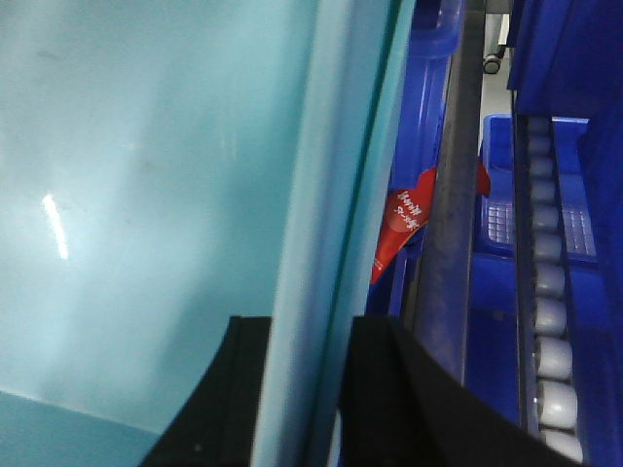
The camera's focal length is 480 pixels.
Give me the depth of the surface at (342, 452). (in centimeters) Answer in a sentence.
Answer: The z-distance from the camera to the surface at (342, 452) is 8.2 centimeters.
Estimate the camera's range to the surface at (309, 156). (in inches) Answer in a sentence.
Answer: Along the camera's viewing axis, the surface at (309, 156) is 3.5 inches out.
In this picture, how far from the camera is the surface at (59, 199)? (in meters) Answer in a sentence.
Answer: The estimated depth of the surface at (59, 199) from the camera is 0.210 meters.
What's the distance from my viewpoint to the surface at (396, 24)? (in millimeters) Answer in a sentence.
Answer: In this image, the depth of the surface at (396, 24) is roughly 107 millimeters.
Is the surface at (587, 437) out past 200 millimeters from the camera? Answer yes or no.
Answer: yes
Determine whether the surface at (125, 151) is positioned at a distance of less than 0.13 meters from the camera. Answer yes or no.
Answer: no
